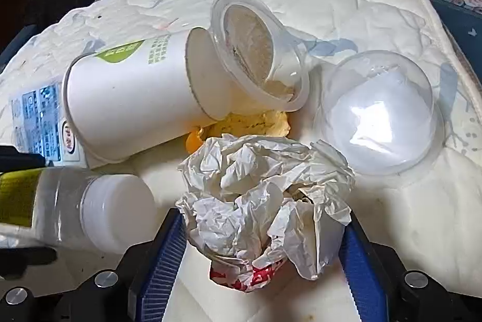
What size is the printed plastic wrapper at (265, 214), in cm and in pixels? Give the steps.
Actual size ≈ 5.8 cm
Edge pixels: (180, 209), (349, 219)
Size in pixels = √((349 - 180)² + (219 - 209)²) = 169 px
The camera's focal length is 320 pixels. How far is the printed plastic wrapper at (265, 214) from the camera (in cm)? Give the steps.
Distance from the camera = focal length · actual size / size in pixels = 320 · 5.8 / 169 = 11.0 cm
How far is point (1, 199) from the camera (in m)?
0.147
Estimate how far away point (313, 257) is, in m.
0.098
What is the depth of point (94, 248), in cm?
13.9
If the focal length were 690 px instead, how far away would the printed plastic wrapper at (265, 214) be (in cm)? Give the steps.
Distance from the camera = focal length · actual size / size in pixels = 690 · 5.8 / 169 = 23.7 cm
